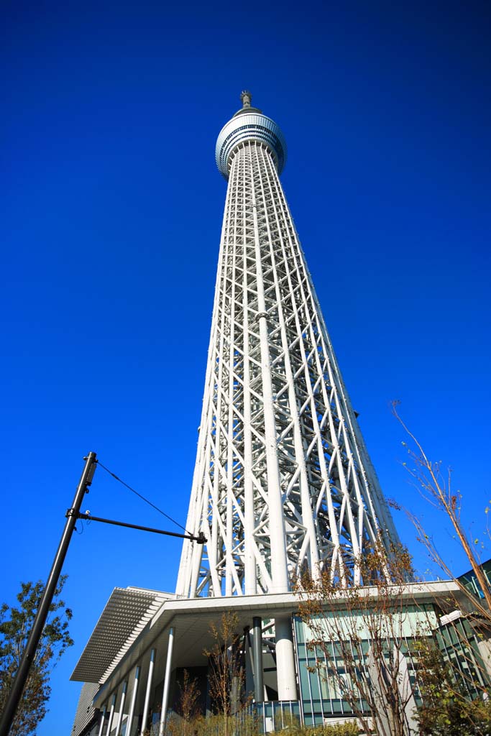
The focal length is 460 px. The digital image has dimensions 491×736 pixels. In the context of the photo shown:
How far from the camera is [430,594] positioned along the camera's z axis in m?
17.8

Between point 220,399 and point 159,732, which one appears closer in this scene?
point 159,732

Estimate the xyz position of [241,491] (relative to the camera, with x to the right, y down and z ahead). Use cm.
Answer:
(-28, 806, 3002)

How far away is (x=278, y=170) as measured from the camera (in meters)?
61.2

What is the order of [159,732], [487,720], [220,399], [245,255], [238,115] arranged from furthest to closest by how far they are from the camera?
1. [238,115]
2. [245,255]
3. [220,399]
4. [159,732]
5. [487,720]

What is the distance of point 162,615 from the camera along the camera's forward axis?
18828mm

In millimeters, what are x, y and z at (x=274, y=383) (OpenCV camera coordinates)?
(2104, 1103, 32969)

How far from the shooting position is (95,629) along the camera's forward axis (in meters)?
23.1

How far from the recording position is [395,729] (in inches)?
374

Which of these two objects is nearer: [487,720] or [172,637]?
[487,720]

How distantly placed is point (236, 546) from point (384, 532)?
9279mm

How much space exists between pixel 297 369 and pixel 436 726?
24.9 m

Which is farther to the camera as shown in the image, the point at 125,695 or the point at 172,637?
the point at 125,695

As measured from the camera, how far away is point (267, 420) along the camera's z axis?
28000 millimetres

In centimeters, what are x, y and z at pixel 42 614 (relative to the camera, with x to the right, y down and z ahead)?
(-290, 353, 659)

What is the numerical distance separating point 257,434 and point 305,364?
6924mm

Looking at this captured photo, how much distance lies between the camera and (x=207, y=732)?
595 inches

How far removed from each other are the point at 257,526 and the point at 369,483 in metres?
10.4

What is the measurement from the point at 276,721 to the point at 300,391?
19.7 metres

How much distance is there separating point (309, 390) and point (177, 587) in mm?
14882

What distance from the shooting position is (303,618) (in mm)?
14148

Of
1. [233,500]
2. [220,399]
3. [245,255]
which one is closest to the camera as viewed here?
[233,500]

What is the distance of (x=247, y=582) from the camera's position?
22.1 meters
